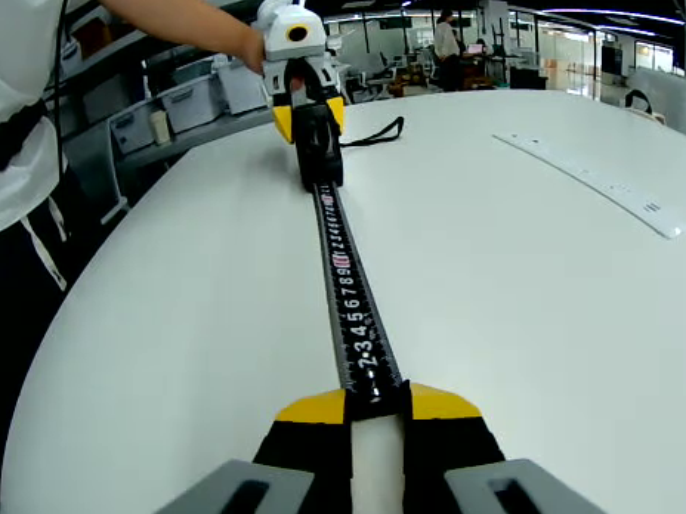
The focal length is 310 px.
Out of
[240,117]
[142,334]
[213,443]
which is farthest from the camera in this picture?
[240,117]

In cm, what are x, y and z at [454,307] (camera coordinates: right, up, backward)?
(6.0, -2.8, -16.1)

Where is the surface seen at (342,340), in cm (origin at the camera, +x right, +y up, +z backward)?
(-0.1, -3.9, -14.3)

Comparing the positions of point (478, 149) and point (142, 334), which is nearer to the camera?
point (142, 334)

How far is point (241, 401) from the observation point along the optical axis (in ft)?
0.450

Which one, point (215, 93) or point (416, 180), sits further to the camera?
point (215, 93)

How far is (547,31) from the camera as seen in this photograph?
4007 mm

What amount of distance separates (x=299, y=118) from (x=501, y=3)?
6.527m

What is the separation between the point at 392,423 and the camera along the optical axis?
11.4 cm

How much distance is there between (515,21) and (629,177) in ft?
21.133

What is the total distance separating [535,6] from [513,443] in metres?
7.068

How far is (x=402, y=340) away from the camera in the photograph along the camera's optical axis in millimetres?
151

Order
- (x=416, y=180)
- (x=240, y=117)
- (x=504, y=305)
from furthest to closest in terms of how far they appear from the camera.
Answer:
1. (x=240, y=117)
2. (x=416, y=180)
3. (x=504, y=305)

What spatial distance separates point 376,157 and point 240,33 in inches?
11.04

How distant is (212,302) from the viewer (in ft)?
0.661

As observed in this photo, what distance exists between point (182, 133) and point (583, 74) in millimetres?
6237

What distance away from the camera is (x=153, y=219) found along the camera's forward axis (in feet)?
1.164

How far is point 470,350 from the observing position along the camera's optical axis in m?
0.137

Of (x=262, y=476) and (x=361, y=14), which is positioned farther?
(x=361, y=14)

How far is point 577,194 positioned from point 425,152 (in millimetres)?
192

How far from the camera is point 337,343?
0.150m

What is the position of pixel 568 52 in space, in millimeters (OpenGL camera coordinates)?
(4114, 3857, -3775)

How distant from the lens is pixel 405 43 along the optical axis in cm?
469.4
